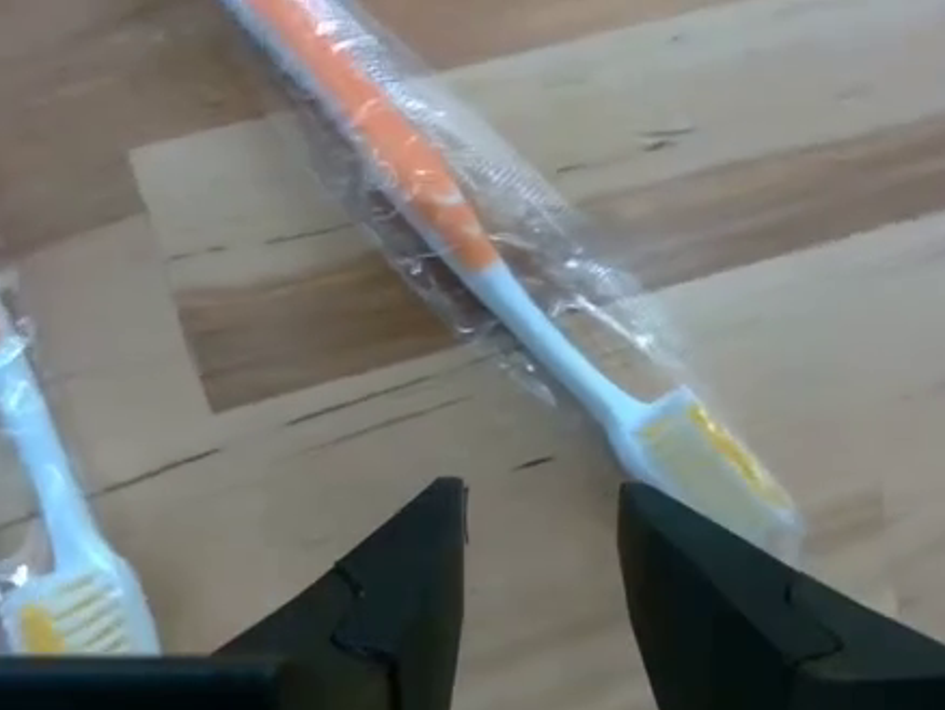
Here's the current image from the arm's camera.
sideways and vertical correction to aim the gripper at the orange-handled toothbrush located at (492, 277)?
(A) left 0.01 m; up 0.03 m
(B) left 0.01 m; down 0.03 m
(A)
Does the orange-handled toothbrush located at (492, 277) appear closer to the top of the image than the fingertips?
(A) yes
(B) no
(A)
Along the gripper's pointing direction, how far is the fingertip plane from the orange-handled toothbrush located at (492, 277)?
0.02 m
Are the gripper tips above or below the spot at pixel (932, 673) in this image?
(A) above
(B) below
(A)
